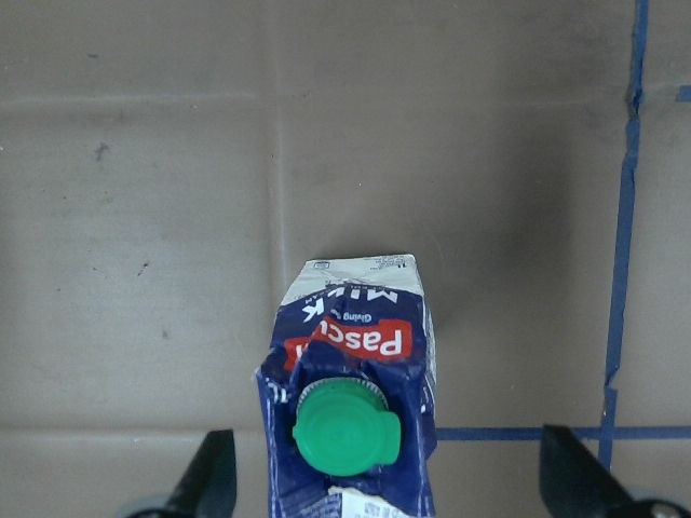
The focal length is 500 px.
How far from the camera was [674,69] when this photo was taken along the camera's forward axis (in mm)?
325

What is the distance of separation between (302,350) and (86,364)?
254mm

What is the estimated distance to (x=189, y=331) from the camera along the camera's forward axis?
0.363m

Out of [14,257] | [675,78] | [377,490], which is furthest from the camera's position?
[14,257]

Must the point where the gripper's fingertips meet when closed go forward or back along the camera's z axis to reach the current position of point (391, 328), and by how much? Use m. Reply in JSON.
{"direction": "forward", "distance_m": 0.035}

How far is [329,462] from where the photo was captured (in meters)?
0.170

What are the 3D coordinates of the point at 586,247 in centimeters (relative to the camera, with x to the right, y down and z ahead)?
(16.3, -0.6, 34.7)

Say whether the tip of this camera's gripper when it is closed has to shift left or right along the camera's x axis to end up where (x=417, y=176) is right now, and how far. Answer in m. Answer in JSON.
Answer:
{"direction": "right", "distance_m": 0.034}

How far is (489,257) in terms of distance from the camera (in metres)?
0.350

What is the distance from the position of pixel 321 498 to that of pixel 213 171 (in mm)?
234

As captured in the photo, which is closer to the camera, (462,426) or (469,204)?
(469,204)

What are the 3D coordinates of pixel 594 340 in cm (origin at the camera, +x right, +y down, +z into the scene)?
(17.5, 6.1, 35.9)

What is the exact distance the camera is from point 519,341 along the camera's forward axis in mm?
360

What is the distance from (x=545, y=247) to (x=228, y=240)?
0.222 meters

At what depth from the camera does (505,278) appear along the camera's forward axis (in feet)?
1.156

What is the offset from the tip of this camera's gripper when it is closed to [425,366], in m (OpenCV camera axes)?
(0.015, -0.022, 0.012)

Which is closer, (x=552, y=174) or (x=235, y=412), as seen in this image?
(x=552, y=174)

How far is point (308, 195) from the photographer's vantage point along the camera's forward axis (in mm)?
344

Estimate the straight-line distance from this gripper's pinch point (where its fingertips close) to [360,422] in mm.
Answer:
12

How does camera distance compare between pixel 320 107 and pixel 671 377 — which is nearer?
pixel 320 107

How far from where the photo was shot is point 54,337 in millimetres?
365

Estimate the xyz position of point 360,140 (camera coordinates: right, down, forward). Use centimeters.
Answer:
(0.5, -7.8, 33.7)

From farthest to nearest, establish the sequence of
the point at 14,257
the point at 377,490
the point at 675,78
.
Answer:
the point at 14,257, the point at 675,78, the point at 377,490

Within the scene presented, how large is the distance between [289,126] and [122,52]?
12.0 cm

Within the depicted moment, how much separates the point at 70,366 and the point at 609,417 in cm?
40.2

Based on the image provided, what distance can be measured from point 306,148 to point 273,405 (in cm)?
20.9

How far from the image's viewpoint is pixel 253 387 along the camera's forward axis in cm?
37.1
